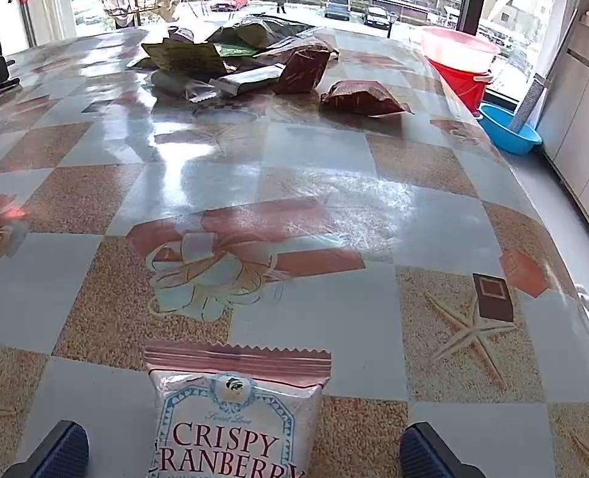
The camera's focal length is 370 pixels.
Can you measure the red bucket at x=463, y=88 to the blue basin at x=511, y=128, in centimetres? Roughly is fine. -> 39
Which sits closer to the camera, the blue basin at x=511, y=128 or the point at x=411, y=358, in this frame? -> point at x=411, y=358
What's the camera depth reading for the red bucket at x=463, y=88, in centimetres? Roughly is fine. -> 142
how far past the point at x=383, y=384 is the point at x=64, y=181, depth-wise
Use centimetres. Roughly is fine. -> 7
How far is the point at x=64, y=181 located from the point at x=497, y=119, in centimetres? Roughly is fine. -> 203
